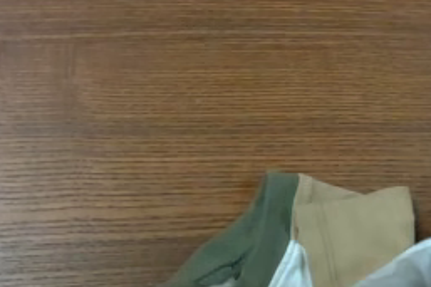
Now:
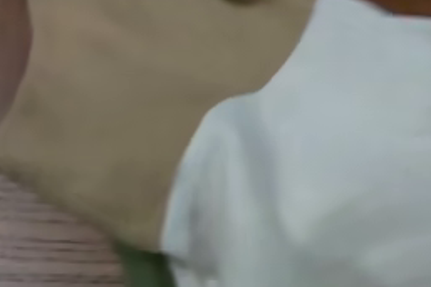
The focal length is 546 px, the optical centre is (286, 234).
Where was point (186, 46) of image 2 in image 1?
[181, 85]
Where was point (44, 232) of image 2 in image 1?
[104, 214]
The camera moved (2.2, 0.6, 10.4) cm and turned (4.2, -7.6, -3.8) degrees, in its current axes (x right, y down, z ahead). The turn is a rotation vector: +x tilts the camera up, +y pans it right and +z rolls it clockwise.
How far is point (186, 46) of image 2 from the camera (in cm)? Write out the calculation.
Same point in image 1: (181, 85)
Lens distortion: small
Corrected for the turn = (181, 85) rotated by (-4.2, 7.6, 3.8) degrees = (264, 125)
Shift in y = 125 - 46 = 79 px
Pixels from centre = 125 - 234 = -109 px
Depth = (focal length · move down - pixels from centre · move ahead) / shift = (546 · 0.6 - (-109) · 10.4) / 79 = (327.6 - (-1133.6)) / 79 = 1461.2 / 79 = 18.5 cm
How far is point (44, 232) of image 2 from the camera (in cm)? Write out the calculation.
Same point in image 1: (104, 214)
Lens distortion: small
Corrected for the turn = (104, 214) rotated by (-4.2, 7.6, 3.8) degrees = (182, 245)
Shift in x = 182 - 44 = 138 px
Pixels from centre = 182 - 286 = -104 px
Depth = (focal length · move right - pixels from centre · move ahead) / shift = (546 · 2.2 - (-104) · 10.4) / 138 = (1201.2 - (-1081.6)) / 138 = 2282.8 / 138 = 16.5 cm
